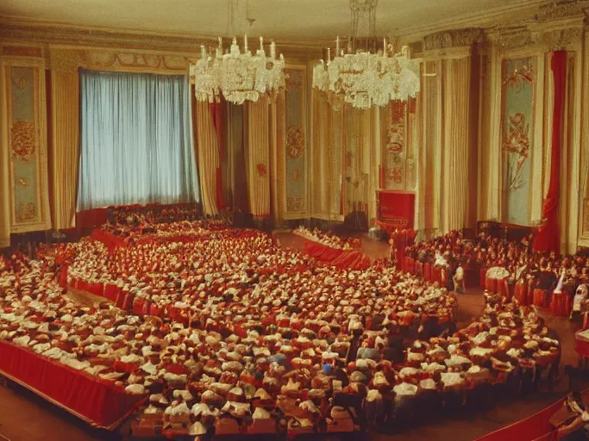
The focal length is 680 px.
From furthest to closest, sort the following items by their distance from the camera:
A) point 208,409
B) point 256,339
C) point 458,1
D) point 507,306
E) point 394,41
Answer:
point 394,41
point 458,1
point 507,306
point 256,339
point 208,409

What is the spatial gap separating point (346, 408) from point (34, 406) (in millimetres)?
4140

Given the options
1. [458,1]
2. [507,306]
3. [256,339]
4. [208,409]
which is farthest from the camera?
[458,1]

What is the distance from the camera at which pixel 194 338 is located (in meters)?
9.80

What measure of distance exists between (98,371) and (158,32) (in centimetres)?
1397

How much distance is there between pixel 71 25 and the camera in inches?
740

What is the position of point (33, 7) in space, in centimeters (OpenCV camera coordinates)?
(-647, -528, 1671)

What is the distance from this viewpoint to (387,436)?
8.00 meters

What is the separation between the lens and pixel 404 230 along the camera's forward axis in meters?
17.6

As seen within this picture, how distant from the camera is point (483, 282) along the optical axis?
576 inches

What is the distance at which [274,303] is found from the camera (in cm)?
1194

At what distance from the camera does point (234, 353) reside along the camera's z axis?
8.96 meters

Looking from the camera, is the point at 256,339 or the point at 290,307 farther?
the point at 290,307

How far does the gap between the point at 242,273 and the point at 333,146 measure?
9.13m

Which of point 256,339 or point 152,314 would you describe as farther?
point 152,314

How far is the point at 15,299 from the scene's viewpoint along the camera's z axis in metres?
12.0

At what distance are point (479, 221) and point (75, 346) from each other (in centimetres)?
1169

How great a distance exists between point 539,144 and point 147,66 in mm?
11629

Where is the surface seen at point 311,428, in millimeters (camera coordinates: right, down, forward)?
(193, 2334, 7626)

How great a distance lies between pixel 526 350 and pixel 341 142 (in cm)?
1359

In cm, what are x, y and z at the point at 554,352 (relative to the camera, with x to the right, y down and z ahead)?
(357, 181, 938)

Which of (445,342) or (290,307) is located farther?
(290,307)

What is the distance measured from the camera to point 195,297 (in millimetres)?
12476
